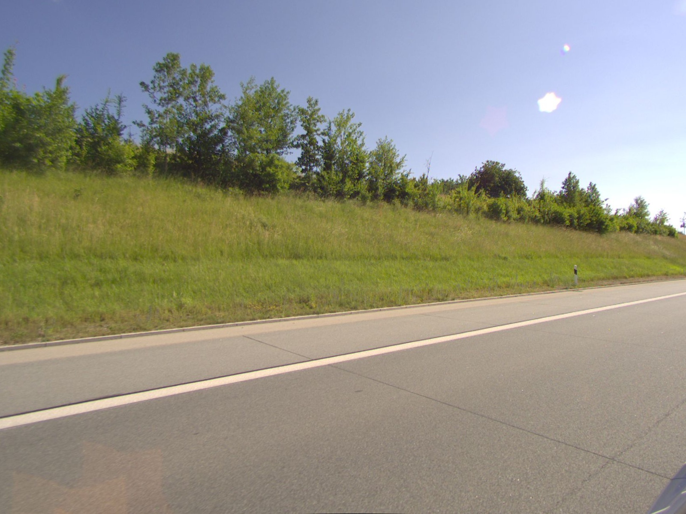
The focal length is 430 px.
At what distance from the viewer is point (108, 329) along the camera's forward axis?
8.53 meters

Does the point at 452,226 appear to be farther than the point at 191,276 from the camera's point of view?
Yes

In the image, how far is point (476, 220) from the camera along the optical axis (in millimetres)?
30186

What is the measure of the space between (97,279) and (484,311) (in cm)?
983

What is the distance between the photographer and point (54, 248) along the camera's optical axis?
1093cm

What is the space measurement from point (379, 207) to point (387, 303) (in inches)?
485

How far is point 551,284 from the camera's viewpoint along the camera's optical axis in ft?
69.4

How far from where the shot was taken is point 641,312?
1134cm

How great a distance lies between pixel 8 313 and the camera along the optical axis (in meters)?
8.43

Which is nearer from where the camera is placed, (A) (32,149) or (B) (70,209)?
(B) (70,209)

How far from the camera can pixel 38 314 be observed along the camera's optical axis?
28.3 feet

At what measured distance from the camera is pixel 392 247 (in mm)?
18622

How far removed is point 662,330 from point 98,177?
60.1 feet

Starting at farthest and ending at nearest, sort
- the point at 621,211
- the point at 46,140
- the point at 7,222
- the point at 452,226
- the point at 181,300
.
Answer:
1. the point at 621,211
2. the point at 452,226
3. the point at 46,140
4. the point at 7,222
5. the point at 181,300

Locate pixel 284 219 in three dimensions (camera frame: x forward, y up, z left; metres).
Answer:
(17.44, 1.45, 2.35)

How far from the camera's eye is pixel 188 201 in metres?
17.2

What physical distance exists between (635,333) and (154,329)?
9.55 meters

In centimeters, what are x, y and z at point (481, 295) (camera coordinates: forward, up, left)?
(1603, -141, -528)

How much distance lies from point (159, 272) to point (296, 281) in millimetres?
3898

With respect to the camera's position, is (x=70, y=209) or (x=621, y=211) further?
(x=621, y=211)

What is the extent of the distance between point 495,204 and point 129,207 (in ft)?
88.5

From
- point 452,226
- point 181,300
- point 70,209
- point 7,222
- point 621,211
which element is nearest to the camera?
point 181,300

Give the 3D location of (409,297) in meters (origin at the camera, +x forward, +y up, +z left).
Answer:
(13.94, -1.30, -2.20)
